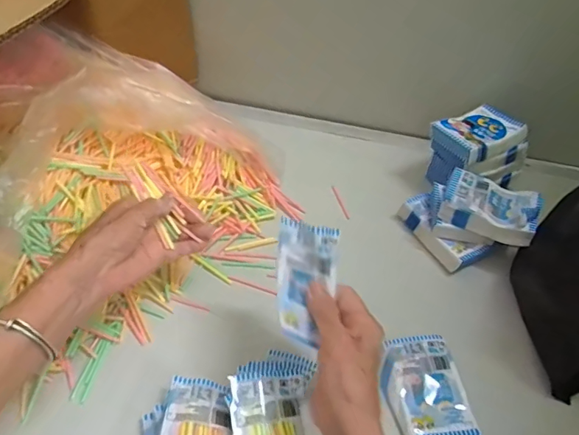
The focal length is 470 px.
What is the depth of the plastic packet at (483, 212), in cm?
55.8
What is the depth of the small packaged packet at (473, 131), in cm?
61.2
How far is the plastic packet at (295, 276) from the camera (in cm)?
39.2
